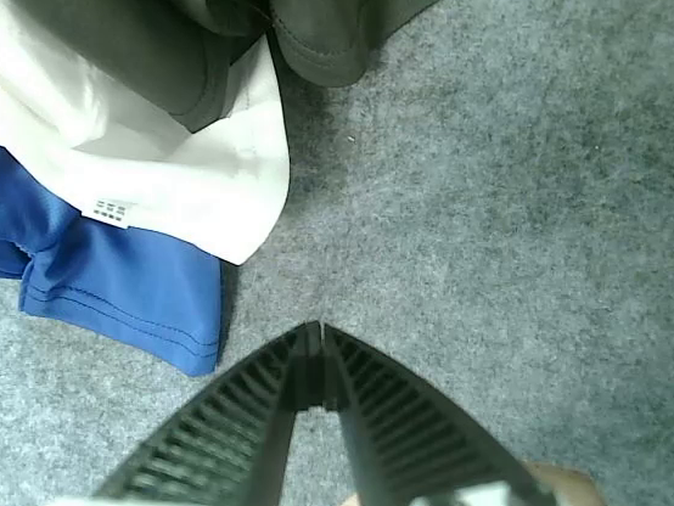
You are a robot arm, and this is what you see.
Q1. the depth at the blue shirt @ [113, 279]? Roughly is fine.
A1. Roughly 26 centimetres.

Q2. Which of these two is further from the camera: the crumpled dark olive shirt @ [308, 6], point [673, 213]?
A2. Point [673, 213].

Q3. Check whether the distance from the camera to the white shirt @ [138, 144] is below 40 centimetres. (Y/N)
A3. Y.

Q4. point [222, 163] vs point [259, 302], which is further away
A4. Point [259, 302].

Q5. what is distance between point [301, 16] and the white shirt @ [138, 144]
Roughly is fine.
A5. Roughly 7 centimetres.

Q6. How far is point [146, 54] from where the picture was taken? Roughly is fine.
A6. Roughly 16 centimetres.

